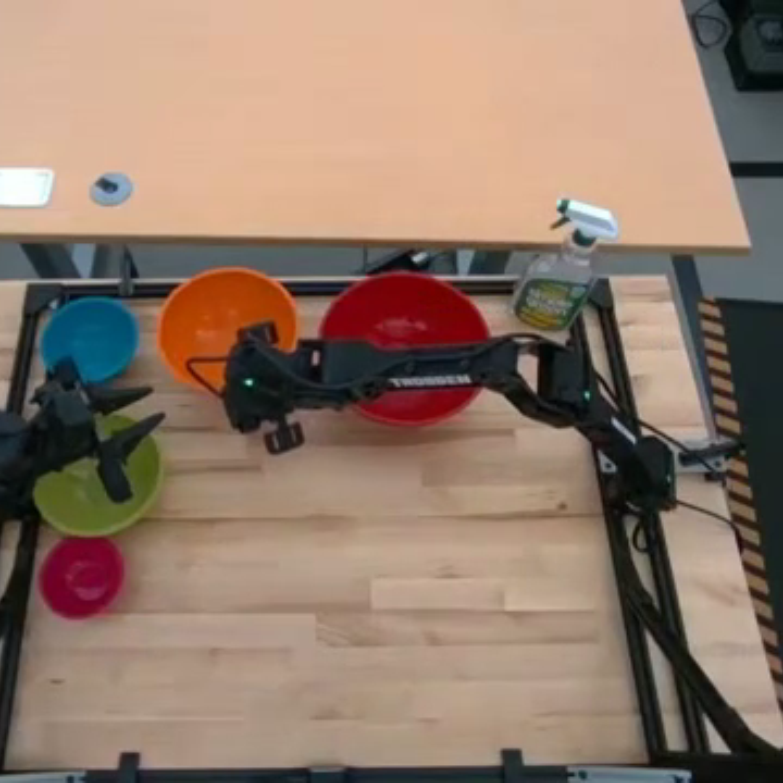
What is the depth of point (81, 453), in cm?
82.3
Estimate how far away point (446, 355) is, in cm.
76.3
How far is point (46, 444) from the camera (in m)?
0.80
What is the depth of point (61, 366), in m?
0.84
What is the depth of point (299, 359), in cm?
83.7
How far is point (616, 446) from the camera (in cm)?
84.8
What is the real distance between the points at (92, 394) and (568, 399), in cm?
55.3
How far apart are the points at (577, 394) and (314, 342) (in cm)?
30.7
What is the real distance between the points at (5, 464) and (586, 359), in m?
0.64
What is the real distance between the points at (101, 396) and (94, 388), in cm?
1.3
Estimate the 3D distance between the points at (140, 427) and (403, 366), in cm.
32.6
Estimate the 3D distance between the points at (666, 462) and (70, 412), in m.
0.76
